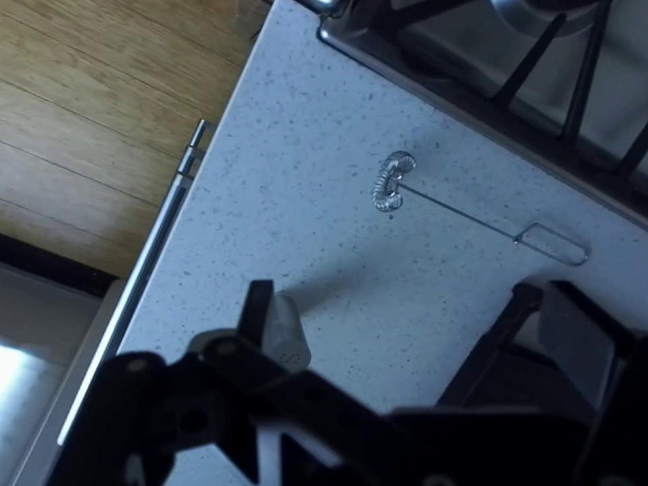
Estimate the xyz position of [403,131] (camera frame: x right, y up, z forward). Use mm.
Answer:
(66, 92, 413)

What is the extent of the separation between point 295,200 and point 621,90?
0.298 meters

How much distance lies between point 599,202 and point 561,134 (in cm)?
10.0

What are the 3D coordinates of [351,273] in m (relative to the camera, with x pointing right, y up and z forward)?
(0.025, -0.027, 0.451)

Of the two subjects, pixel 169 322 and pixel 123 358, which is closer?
pixel 123 358

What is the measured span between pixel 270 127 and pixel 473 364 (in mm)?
301

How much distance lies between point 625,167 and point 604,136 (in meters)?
0.037

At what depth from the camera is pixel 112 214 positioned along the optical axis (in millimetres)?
1373

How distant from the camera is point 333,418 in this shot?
0.279 feet

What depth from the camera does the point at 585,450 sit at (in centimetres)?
7.7

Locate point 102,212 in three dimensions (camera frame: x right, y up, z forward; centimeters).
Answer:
(-61.8, 8.4, 136.8)

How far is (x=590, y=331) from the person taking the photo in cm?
13.3

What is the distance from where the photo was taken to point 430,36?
373 millimetres

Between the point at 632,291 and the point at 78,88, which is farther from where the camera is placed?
the point at 78,88

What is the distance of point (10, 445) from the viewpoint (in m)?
0.807

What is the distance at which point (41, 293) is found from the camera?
1.297 meters

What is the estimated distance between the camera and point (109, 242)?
1403 millimetres

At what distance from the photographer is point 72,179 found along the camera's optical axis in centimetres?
131.8

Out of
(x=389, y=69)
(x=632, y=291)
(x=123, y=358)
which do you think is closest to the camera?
(x=123, y=358)

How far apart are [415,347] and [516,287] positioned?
114 mm

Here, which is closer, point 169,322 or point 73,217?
point 169,322

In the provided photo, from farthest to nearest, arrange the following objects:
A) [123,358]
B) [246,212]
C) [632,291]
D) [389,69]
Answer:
[632,291] → [246,212] → [389,69] → [123,358]

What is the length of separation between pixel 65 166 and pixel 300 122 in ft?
3.718
